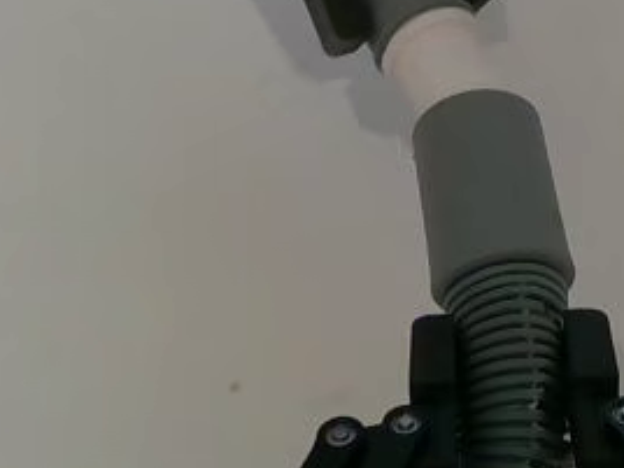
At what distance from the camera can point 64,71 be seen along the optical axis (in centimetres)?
29.0

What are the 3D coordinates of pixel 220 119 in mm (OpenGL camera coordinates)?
(-26, 34, -278)

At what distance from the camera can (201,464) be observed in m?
0.23

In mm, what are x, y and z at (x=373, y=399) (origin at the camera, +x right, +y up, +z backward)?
(16, -42, -238)

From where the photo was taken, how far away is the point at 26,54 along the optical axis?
0.29 m

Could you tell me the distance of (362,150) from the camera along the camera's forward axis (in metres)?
0.27

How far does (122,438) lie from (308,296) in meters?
0.06

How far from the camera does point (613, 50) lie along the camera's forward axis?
31.8cm

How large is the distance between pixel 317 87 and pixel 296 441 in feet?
0.36

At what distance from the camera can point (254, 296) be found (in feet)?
0.82

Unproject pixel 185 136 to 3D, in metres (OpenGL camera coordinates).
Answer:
(-0.036, 0.029, -0.275)

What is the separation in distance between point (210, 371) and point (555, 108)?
14.4 centimetres

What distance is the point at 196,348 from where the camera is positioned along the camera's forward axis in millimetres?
245

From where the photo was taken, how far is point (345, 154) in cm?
27.3

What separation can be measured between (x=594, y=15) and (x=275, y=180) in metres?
0.15

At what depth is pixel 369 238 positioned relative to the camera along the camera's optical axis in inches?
10.19

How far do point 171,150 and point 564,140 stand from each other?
0.12 metres
